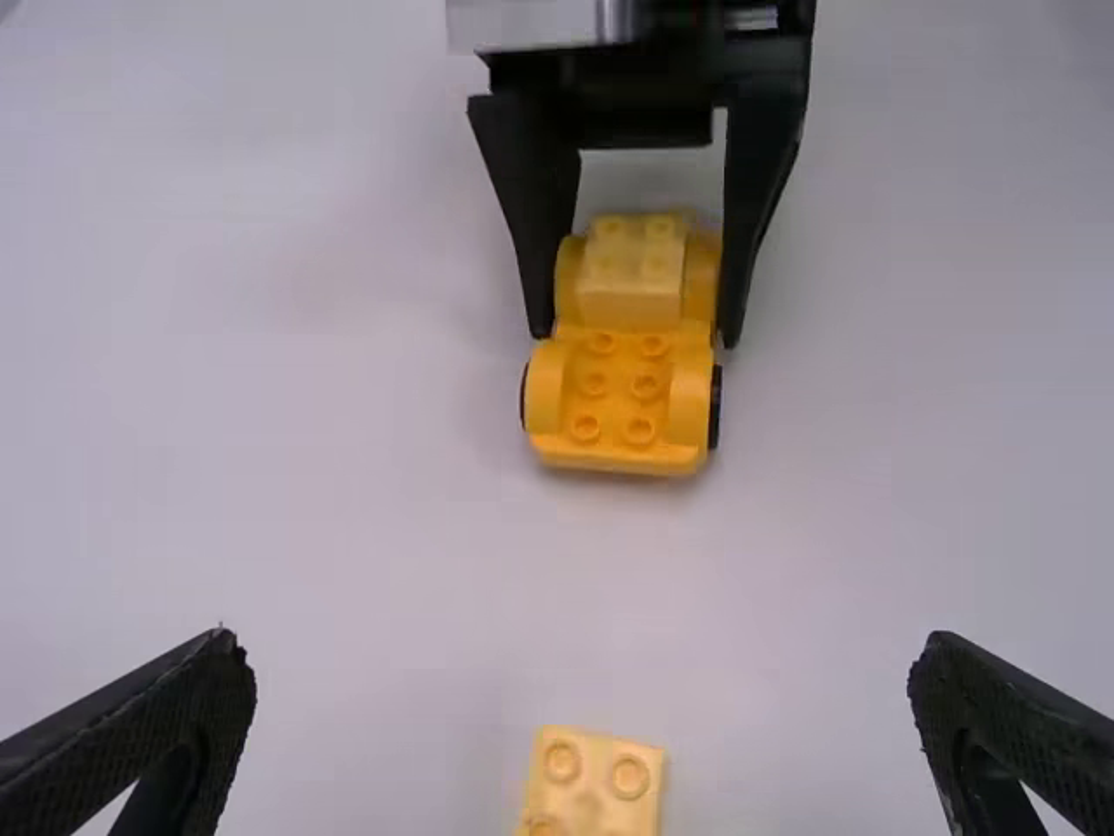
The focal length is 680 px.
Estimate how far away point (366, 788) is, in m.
0.184
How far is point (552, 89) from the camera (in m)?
0.203
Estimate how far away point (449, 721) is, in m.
0.190
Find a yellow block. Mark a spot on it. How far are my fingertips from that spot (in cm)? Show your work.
Where the fingertips would meet: pixel (575, 671), depth: about 9.5 cm
Yellow block: pixel (594, 782), depth: about 16.2 cm
Forward = object depth - fingertip depth = 16.2 - 9.5 = 6.7 cm
Right of the fingertips: about 0.5 cm
Down from the fingertips: about 5.1 cm
Total distance = sqrt(forward^2 + right^2 + down^2) = sqrt(6.7^2 + 0.5^2 + 5.1^2) = 8.4 cm
